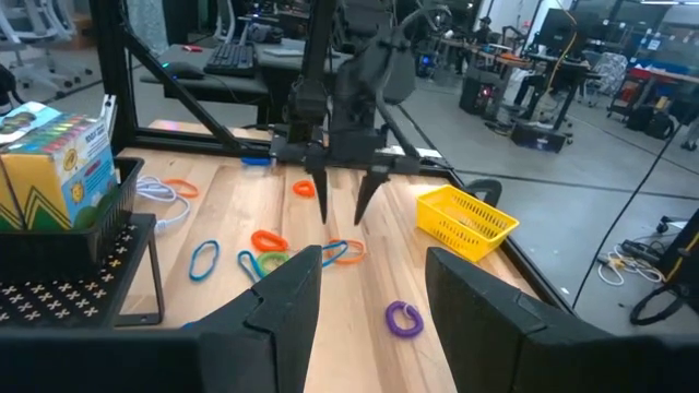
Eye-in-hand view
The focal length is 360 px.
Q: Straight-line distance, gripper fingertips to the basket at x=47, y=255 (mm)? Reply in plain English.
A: Straight-line range from the fingertips to the basket at x=47, y=255: 230 mm.
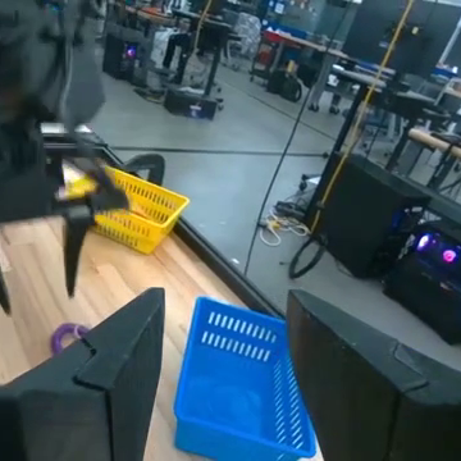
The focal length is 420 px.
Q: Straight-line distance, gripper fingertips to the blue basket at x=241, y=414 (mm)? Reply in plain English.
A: Straight-line range from the fingertips to the blue basket: 322 mm.
